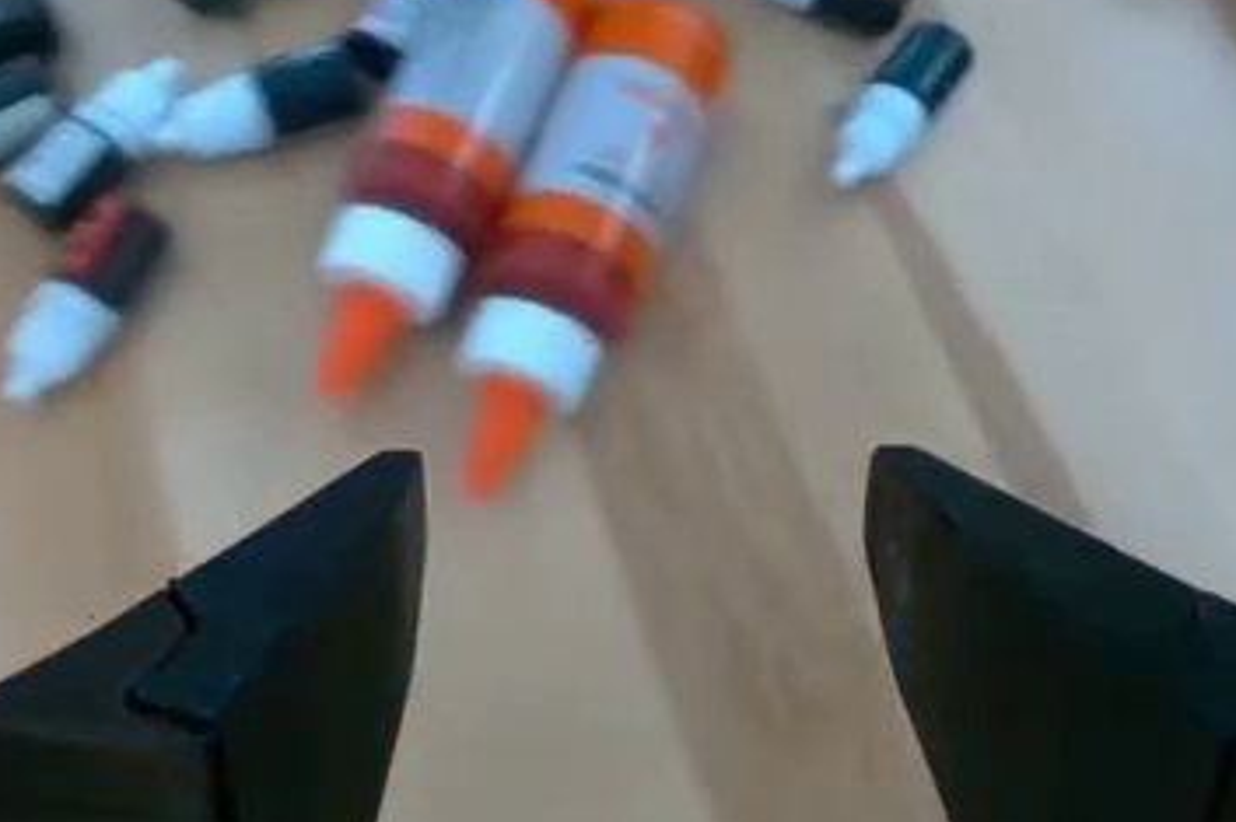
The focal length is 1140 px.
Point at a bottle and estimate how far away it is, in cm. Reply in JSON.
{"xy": [618, 159], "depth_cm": 24.0}
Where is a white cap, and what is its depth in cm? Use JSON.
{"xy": [383, 250], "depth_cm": 23.4}
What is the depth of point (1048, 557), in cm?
8.0
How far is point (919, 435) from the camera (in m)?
0.26
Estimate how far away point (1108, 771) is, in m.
0.07
